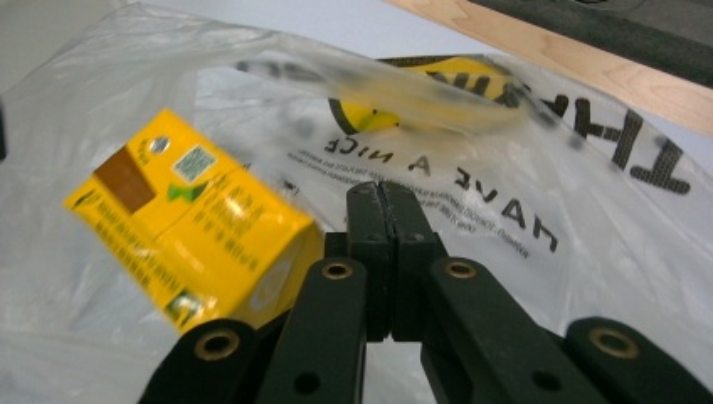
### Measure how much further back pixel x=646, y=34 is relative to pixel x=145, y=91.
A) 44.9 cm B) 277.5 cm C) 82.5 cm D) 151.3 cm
C

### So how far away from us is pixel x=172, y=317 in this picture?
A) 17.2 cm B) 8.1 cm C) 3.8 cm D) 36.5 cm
B

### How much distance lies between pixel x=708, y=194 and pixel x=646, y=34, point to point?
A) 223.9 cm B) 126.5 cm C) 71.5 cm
B

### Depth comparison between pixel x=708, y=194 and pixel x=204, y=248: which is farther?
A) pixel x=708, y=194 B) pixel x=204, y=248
A

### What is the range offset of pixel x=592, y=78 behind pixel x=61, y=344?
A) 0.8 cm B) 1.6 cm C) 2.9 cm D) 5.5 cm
D

